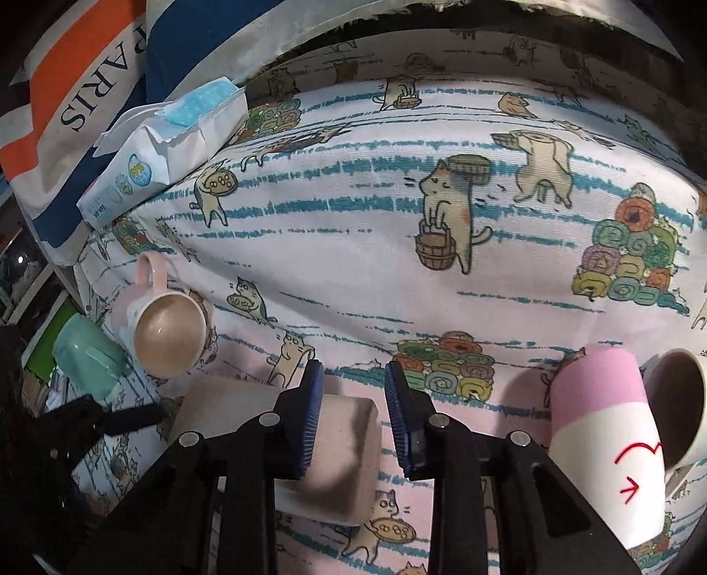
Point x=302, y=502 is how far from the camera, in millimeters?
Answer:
83 mm
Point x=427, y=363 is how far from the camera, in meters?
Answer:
0.178 m
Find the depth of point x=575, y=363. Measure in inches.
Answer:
4.3 in
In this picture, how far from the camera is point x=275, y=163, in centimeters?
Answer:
11.3 cm
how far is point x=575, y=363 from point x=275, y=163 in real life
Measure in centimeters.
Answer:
18.6 cm
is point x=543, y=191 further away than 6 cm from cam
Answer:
yes
